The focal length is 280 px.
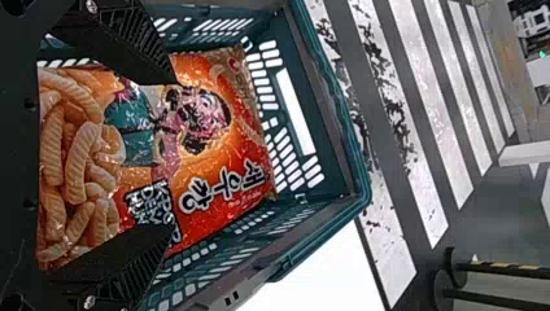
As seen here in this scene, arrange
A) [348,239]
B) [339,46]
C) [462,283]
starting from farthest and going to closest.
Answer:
[462,283] → [339,46] → [348,239]

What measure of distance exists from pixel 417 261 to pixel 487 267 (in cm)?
68.4

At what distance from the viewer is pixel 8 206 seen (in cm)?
10.2

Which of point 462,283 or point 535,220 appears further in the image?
point 535,220

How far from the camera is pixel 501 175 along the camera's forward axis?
380.0cm

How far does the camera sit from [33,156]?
0.341 ft

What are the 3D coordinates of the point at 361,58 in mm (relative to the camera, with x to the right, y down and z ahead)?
(636, -706, 2072)

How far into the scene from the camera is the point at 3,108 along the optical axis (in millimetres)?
102

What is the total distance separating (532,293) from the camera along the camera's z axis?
2.159 m

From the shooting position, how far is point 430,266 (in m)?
2.115

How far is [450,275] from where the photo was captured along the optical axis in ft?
7.445

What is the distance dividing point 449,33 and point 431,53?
927 millimetres

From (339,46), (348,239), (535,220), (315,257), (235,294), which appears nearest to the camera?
(235,294)

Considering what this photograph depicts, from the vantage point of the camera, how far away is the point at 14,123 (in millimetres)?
103

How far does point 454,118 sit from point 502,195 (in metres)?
1.486

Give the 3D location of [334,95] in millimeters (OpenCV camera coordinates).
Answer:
(50, -50, 238)

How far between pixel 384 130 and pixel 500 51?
15.659 feet

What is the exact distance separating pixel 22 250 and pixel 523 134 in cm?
675.0

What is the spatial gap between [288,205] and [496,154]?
461.3 centimetres

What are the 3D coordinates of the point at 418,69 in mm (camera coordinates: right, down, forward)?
(1379, -820, 2695)

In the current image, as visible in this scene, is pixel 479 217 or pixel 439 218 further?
pixel 479 217

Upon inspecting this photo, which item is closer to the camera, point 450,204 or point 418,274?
point 418,274

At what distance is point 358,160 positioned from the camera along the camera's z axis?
240 millimetres
